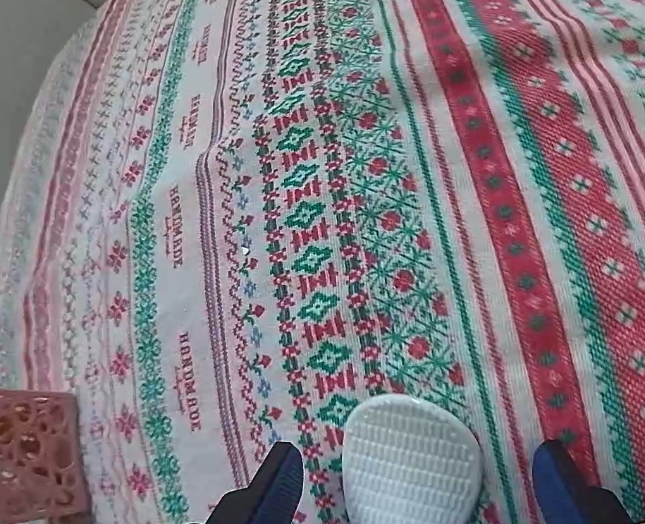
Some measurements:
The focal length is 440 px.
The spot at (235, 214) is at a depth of 17.9 cm.
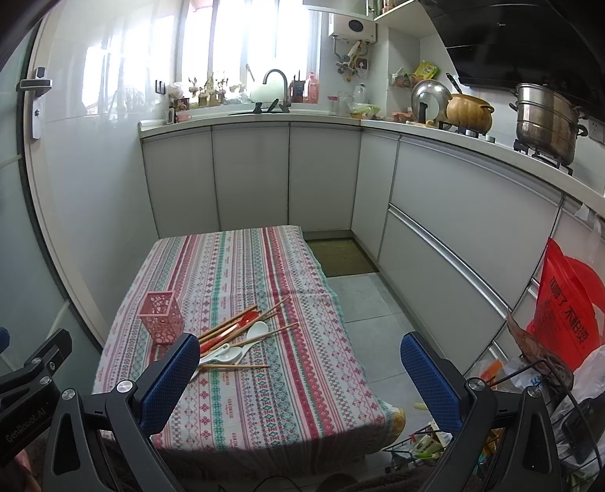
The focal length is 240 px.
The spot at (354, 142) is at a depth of 126.4 cm.
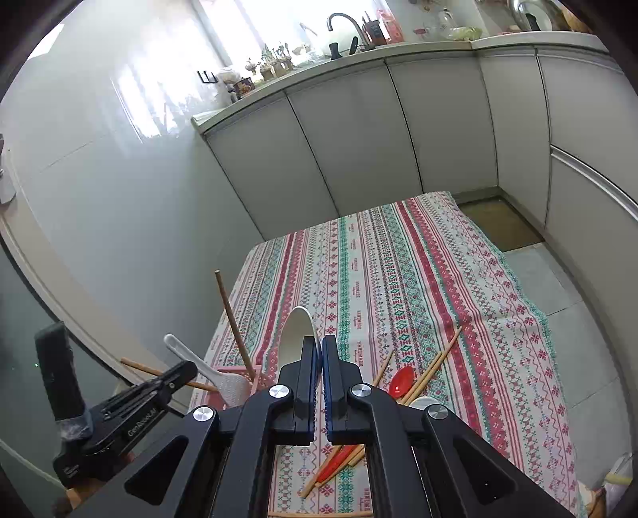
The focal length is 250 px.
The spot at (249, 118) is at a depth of 81.6 cm.
